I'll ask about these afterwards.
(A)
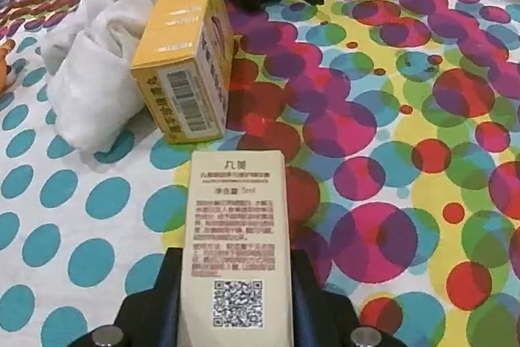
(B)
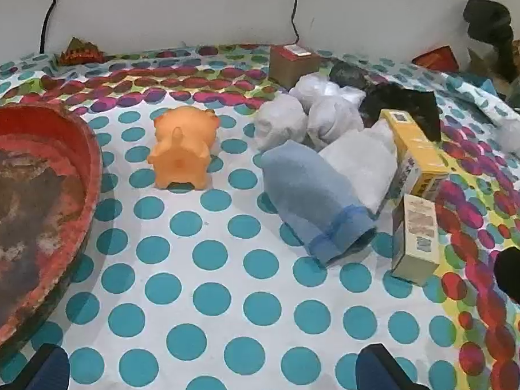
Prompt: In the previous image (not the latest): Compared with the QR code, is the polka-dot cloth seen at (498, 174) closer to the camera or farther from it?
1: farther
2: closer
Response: 1: farther

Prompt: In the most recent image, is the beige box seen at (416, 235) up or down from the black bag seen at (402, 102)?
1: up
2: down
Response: 2: down

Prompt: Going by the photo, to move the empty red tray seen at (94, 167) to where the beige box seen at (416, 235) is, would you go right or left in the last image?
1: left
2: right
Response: 2: right

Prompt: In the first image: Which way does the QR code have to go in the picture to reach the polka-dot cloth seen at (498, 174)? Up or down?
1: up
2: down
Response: 1: up

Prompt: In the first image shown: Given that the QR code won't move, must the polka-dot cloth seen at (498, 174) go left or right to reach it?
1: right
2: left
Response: 2: left

